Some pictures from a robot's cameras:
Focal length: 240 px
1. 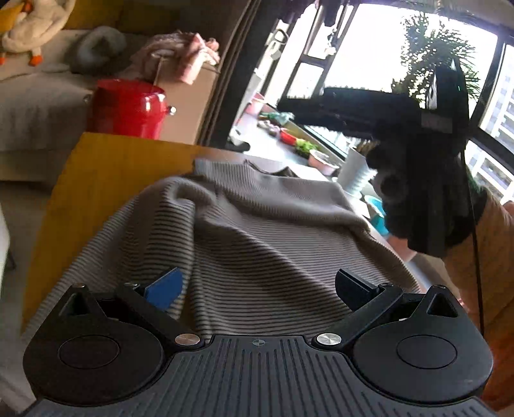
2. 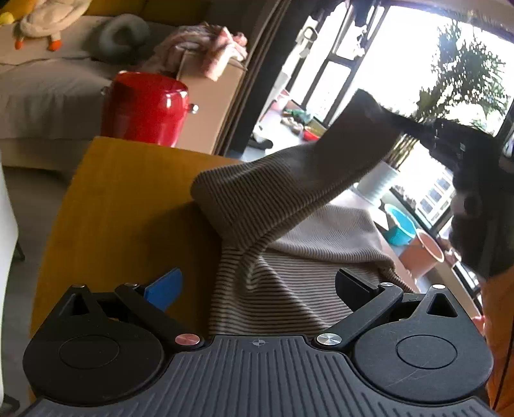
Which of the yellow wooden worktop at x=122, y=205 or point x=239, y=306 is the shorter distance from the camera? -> point x=239, y=306
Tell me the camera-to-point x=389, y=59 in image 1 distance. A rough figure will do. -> 1.88 meters
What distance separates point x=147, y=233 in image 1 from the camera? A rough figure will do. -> 0.18 meters
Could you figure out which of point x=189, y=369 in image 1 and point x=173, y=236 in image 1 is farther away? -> point x=173, y=236 in image 1
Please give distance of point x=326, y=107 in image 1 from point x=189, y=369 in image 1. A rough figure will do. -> 0.20 meters
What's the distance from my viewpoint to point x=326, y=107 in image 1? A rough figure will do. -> 0.19 meters
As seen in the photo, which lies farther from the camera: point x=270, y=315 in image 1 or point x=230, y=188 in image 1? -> point x=230, y=188 in image 1
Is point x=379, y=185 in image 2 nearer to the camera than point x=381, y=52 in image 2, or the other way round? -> point x=379, y=185 in image 2
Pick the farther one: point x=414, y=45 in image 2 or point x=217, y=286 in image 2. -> point x=414, y=45 in image 2
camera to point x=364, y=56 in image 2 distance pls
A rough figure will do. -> 2.31 meters
